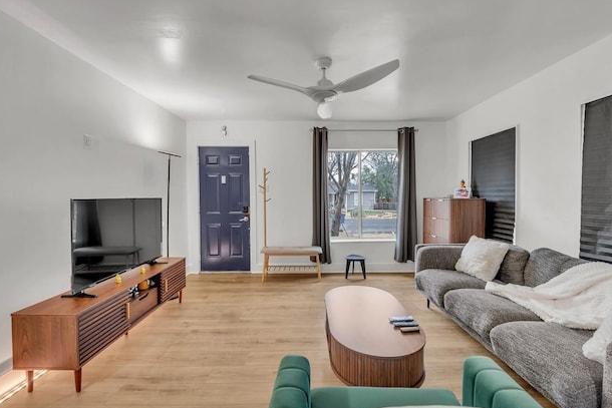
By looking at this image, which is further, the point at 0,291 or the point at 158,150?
the point at 158,150

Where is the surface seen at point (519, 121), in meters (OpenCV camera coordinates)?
(2.37, -0.91, 3.44)

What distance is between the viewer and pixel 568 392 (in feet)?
4.94

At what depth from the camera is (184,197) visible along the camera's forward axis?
16.6ft

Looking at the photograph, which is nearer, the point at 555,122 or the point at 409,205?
the point at 555,122

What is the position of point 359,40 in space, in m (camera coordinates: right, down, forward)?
(0.42, -1.28, 2.44)

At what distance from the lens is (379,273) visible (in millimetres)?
5172

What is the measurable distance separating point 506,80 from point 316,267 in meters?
3.55

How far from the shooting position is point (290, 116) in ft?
16.0

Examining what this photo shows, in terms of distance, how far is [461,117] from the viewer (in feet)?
15.7

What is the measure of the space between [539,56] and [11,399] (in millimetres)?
4777

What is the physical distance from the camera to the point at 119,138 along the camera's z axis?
3.44m

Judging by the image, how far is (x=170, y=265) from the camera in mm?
3530

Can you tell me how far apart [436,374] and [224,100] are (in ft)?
12.2

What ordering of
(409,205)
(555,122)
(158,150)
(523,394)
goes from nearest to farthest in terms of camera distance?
(523,394), (555,122), (158,150), (409,205)

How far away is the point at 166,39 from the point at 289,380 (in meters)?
2.53

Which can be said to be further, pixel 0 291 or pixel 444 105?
pixel 444 105

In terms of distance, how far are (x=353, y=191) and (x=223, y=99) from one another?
100 inches

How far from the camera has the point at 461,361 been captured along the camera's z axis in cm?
240

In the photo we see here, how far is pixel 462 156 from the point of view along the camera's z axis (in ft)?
15.6

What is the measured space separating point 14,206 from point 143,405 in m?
1.63

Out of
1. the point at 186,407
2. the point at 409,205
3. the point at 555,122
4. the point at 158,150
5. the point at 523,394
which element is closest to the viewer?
the point at 523,394

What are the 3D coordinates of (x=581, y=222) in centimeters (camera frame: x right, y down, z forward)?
(237, 16, 266)
